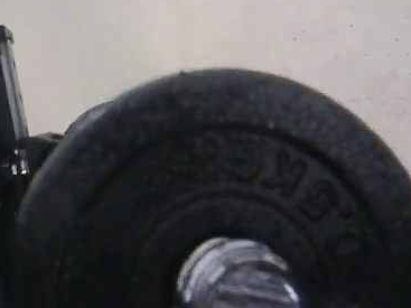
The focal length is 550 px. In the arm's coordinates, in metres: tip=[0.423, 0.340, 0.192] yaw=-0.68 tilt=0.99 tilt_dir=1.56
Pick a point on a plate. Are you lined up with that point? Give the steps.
Plate: pixel (224, 164)
Going straight down, the gripper lands at: (207, 254)
Offset right in the picture ≈ 0.016 m
Offset up in the picture ≈ 0.015 m
Picture right, in the arm's axes = (cos(yaw), sin(yaw)) = (cos(-0.68), sin(-0.68)) = (0.778, -0.629)
Picture up, in the arm's axes = (-sin(yaw), cos(yaw)) = (0.629, 0.778)
Move = offset right · picture right + offset up · picture up = 0.016 · (0.778, -0.629) + 0.015 · (0.629, 0.778) = (0.022, 0.002) m
Target = tip + move = (0.423, 0.340) + (0.022, 0.002) = (0.445, 0.342) m
Length of the move = √(0.022² + 0.002²) = 0.022 m
Lined up (within 0.02 m)? 0.022 ≥ 0.02, so no
